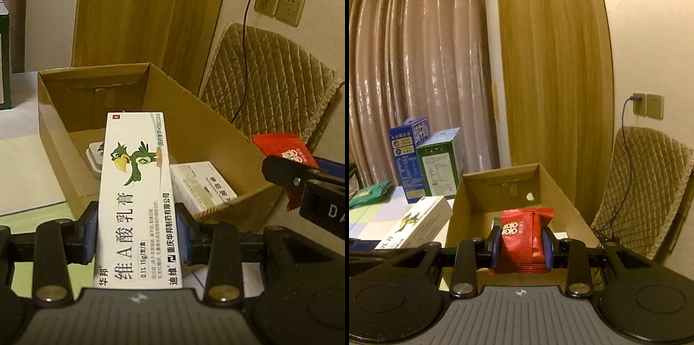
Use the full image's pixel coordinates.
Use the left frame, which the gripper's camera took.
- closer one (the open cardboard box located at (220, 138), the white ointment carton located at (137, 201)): white ointment carton
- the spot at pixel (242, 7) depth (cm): 82.1
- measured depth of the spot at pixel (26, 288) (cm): 28.8
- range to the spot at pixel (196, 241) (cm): 10.5
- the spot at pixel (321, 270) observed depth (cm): 6.9
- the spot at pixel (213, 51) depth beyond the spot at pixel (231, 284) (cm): 90.5
